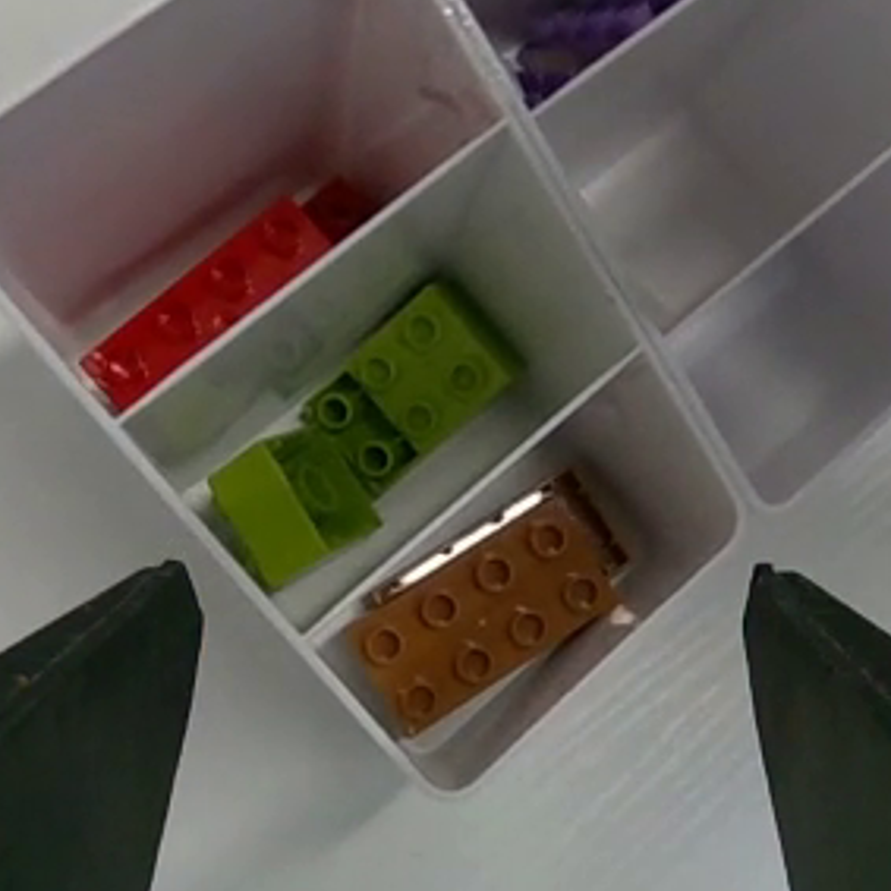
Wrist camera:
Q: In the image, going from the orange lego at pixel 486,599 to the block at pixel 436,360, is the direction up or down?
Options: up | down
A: up
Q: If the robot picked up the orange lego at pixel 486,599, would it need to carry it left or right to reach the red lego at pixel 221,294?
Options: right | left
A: left
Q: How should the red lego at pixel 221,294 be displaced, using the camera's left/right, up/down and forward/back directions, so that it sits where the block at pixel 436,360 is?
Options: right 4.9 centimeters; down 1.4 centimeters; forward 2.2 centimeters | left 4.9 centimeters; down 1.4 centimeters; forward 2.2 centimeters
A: right 4.9 centimeters; down 1.4 centimeters; forward 2.2 centimeters
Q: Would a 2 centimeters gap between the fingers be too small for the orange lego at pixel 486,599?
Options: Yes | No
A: Yes
